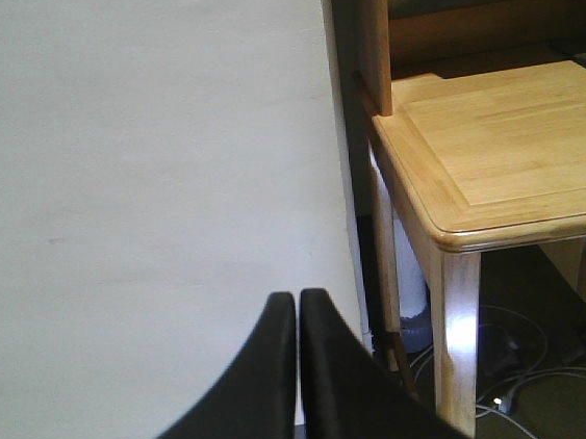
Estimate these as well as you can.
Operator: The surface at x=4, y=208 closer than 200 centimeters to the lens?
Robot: Yes.
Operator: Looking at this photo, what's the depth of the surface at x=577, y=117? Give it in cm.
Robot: 62.4 centimeters.
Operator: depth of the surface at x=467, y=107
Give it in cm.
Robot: 69.9 centimeters.
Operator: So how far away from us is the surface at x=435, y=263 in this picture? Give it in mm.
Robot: 525 millimeters.
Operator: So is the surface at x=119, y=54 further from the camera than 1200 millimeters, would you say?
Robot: No.
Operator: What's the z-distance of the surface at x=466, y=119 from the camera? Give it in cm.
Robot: 67.0 centimeters.
